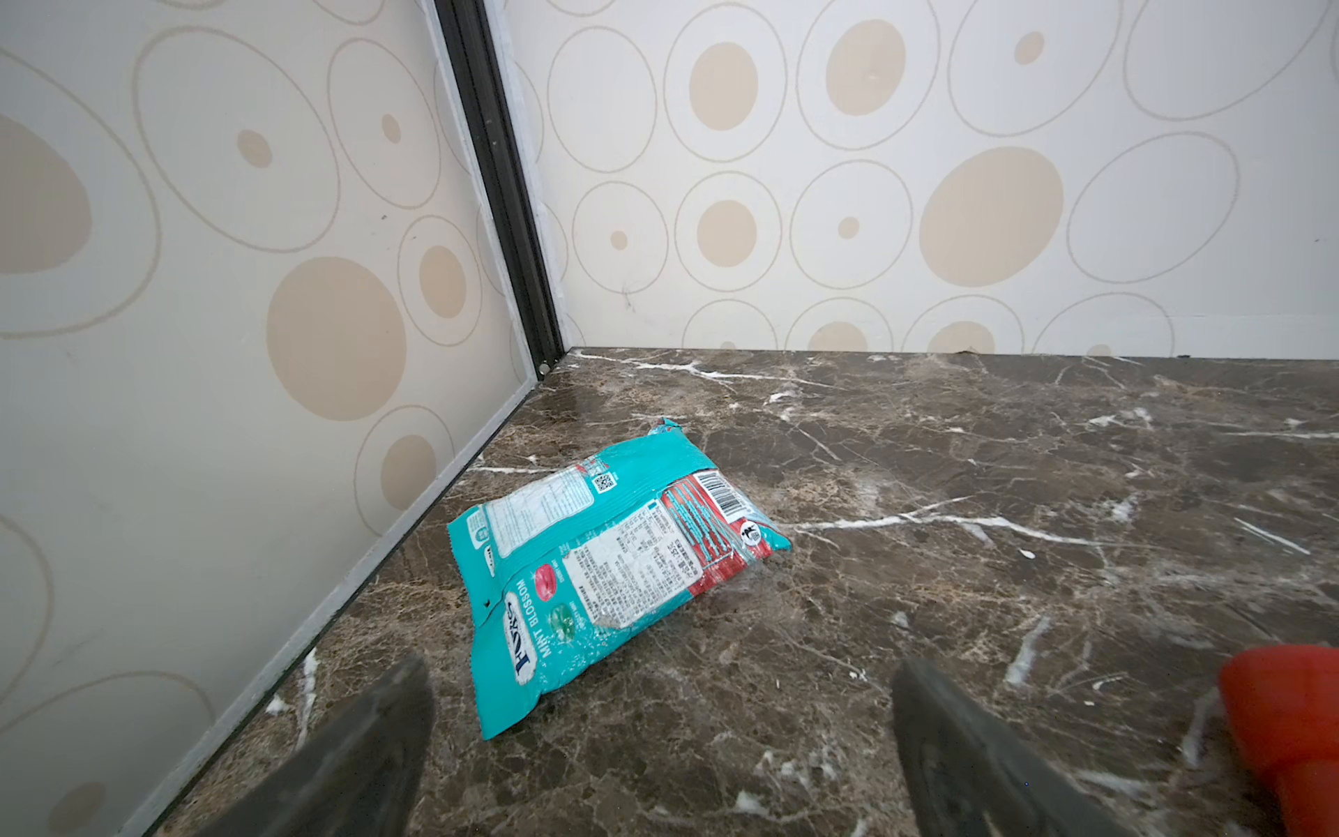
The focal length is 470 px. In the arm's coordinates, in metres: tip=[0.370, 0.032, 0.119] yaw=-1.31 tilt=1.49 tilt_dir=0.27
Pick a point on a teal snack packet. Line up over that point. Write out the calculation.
Teal snack packet: at (616, 549)
Spot straight below the gripper: below the picture
Gap right in the picture ≈ -0.034 m
Gap up in the picture ≈ 0.120 m
Picture right, in the arm's axes = (cos(yaw), sin(yaw)) = (cos(-1.31), sin(-1.31)) = (0.258, -0.966)
Picture up, in the arm's axes = (-sin(yaw), cos(yaw)) = (0.966, 0.258)
Move = gap right × picture right + gap up × picture up = -0.034 × (0.258, -0.966) + 0.120 × (0.966, 0.258) = (0.107, 0.064) m
New position = tip + move = (0.370, 0.032) + (0.107, 0.064) = (0.477, 0.096) m
Length of the move = √(0.107² + 0.064²) = 0.125 m
Lined up already (within 0.02 m)? 0.125 ≥ 0.02, so no
